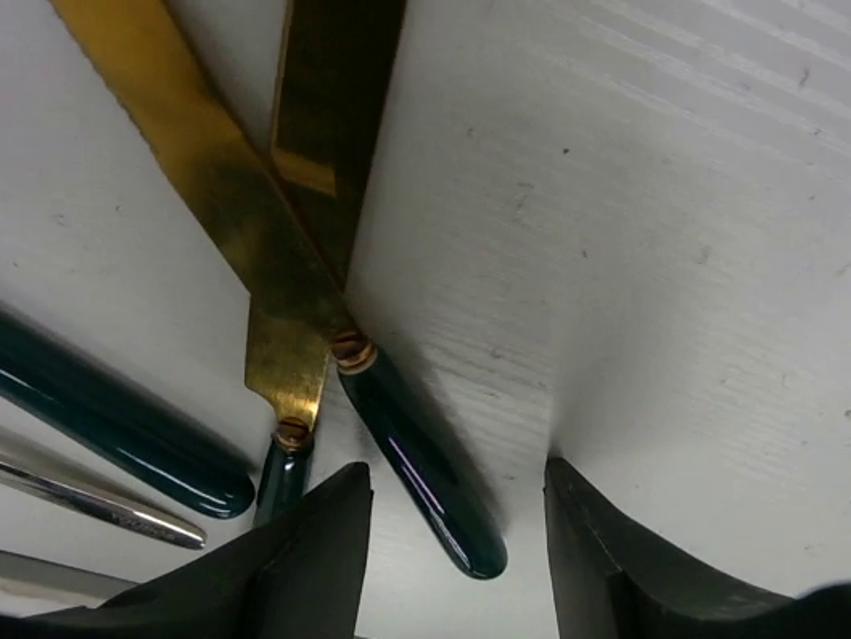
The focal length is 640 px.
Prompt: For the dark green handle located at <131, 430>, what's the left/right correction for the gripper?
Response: left by 2.9 inches

